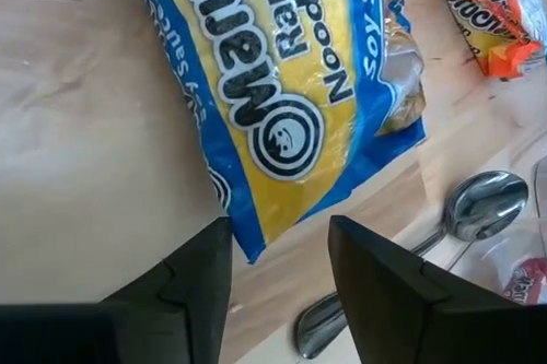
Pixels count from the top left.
Question: Would you say the blue-and-yellow ramen packet near (284, 92) is less than 90 millimetres from the gripper's fingertips? Yes or no?
Answer: yes

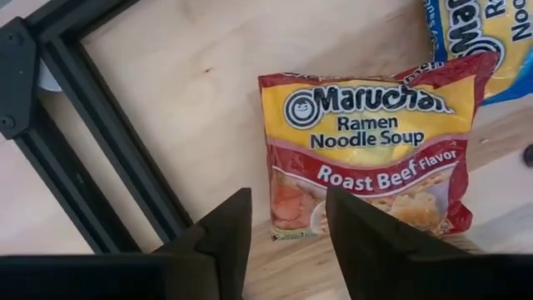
Question: Would you say the black frame rail near (108, 142) is less than 370 millimetres from the gripper's fingertips? Yes or no?
Answer: yes

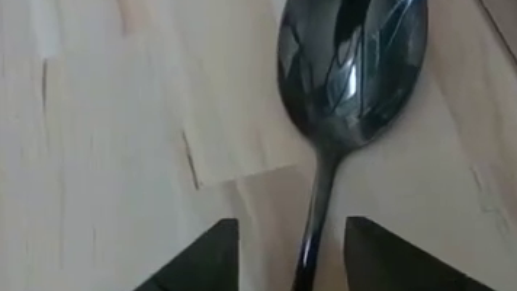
Question: Would you say the dark spoon near (347, 22) is less than 30 millimetres from the gripper's fingertips? Yes or no?
Answer: no

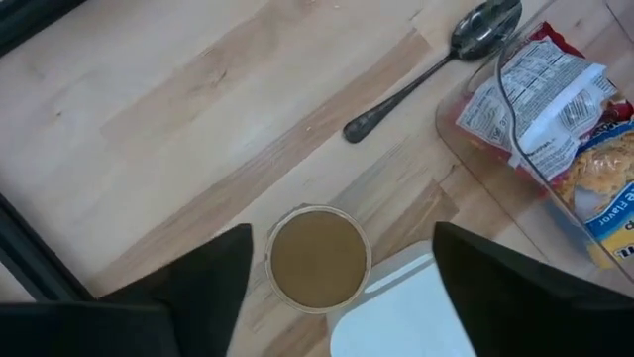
Question: Would you say the metal spoon near (435, 68) is less than 400 millimetres from the gripper's fingertips? Yes or no?
Answer: yes

